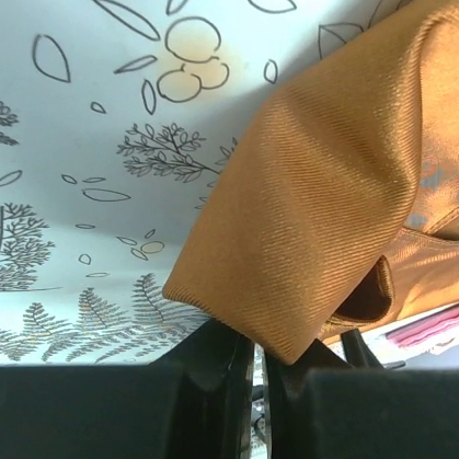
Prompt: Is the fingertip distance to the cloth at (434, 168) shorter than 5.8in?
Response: Yes.

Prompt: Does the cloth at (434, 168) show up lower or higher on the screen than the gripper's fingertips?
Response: Higher.

